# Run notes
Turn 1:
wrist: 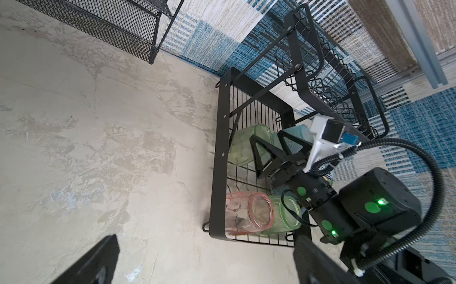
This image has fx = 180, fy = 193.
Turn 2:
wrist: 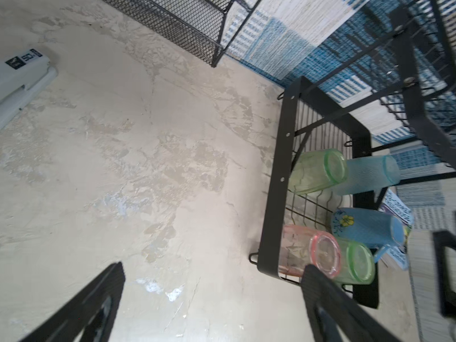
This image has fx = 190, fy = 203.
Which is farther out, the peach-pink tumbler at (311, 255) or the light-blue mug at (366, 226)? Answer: The light-blue mug.
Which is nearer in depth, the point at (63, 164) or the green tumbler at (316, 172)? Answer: The point at (63, 164).
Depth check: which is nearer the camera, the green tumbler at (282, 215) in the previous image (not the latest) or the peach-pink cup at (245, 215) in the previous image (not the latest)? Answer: The peach-pink cup.
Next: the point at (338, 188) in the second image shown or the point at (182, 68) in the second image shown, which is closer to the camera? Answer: The point at (182, 68) in the second image shown.
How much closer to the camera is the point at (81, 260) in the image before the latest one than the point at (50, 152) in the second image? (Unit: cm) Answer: 17.5 cm.
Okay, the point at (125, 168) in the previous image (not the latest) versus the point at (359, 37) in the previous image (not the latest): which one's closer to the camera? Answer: The point at (125, 168) in the previous image (not the latest).
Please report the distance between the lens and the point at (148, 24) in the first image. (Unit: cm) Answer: About 35.3 cm.
